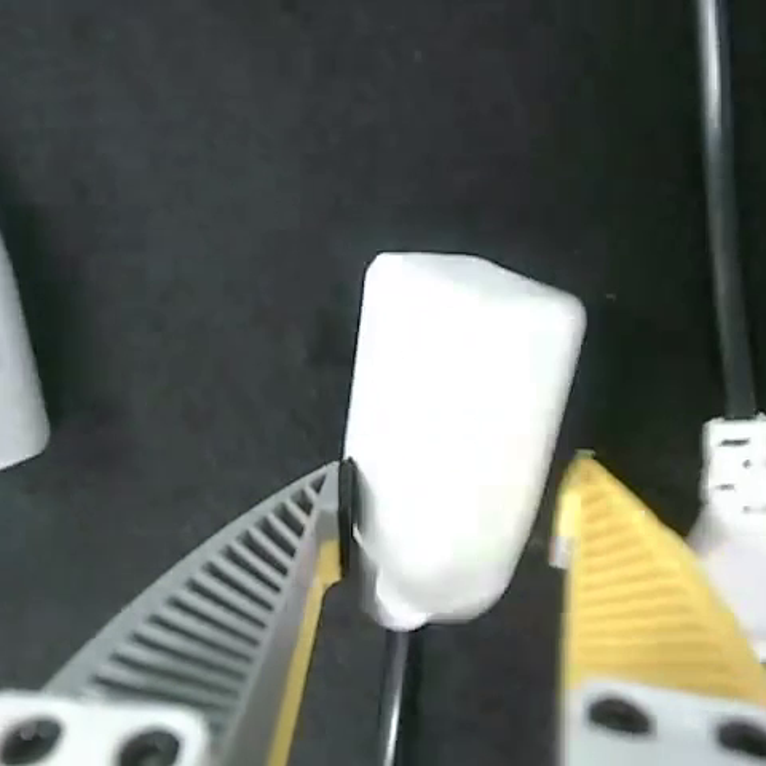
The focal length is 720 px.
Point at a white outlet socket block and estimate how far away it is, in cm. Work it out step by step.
Position in the image: (458, 433)
Edge pixels: (340, 500), (532, 523)
Size in the image = √((532 − 340)² + (523 − 500)²) = 193 px
Actual size ≈ 3.1 cm
Depth = focal length × actual size ÷ size in the image = 720 × 3.1 ÷ 193 = 11.6 cm
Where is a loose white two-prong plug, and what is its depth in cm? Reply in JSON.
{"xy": [754, 544], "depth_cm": 11.5}
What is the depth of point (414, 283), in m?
0.11
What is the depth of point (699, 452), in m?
0.12
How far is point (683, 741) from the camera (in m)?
0.07
